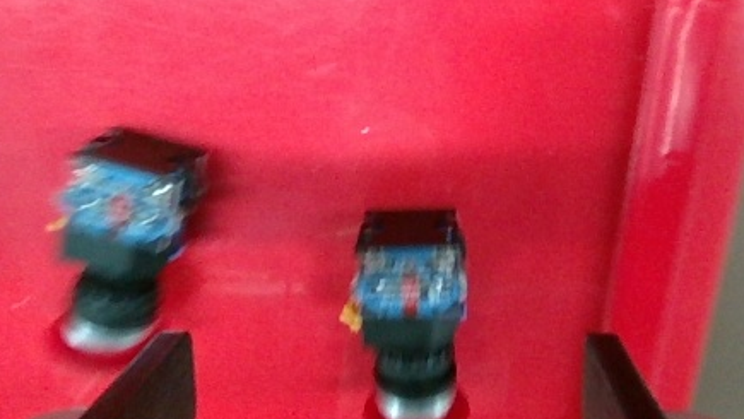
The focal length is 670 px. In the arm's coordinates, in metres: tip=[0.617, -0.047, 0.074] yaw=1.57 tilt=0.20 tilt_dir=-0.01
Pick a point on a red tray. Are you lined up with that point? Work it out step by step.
Red tray: at (531, 48)
Where the gripper would land: (398, 277)
Error right in the picture ≈ 0.044 m
Error up in the picture ≈ 0.067 m
Picture right, in the arm's axes = (cos(yaw), sin(yaw)) = (cos(1.57), sin(1.57)) = (0.001, 1.000)
Picture up, in the arm's axes = (-sin(yaw), cos(yaw)) = (-1.000, 0.001)
Move = error right · picture right + error up · picture up = 0.044 · (0.001, 1.000) + 0.067 · (-1.000, 0.001) = (-0.067, 0.044) m
New position = tip + move = (0.617, -0.047) + (-0.067, 0.044) = (0.550, -0.003) m
Length of the move = √((-0.067)² + 0.044²) = 0.080 m
Lined up (within 0.02 m)? 0.080 ≥ 0.02, so no
